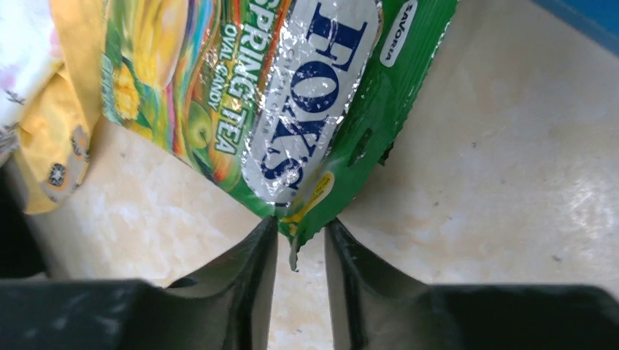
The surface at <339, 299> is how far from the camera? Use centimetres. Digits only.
8.5
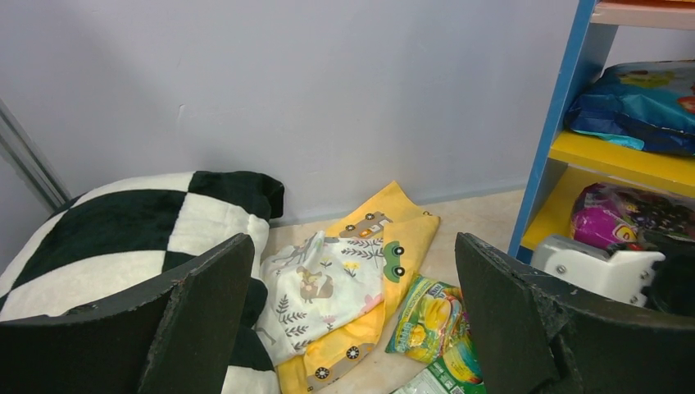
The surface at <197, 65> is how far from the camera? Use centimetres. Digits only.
54.6
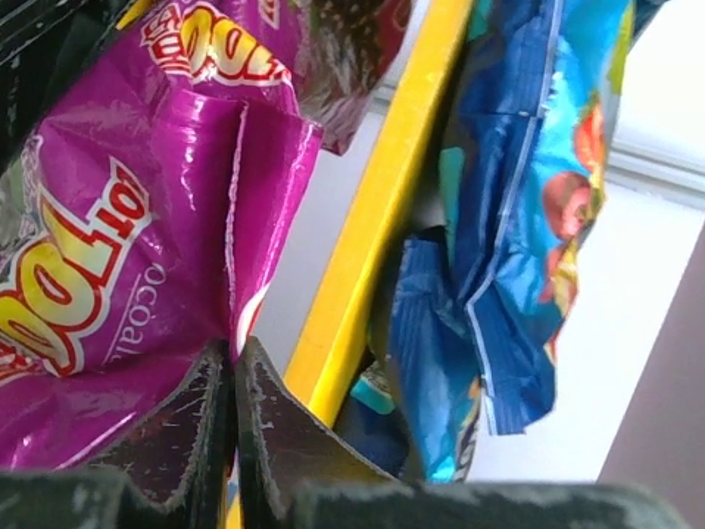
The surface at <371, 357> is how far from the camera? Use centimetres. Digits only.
25.4
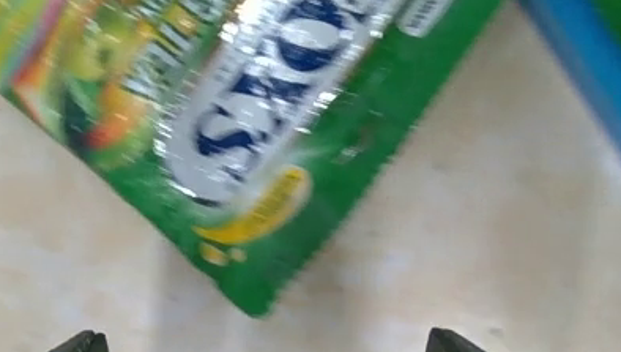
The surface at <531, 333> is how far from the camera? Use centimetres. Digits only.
21.1
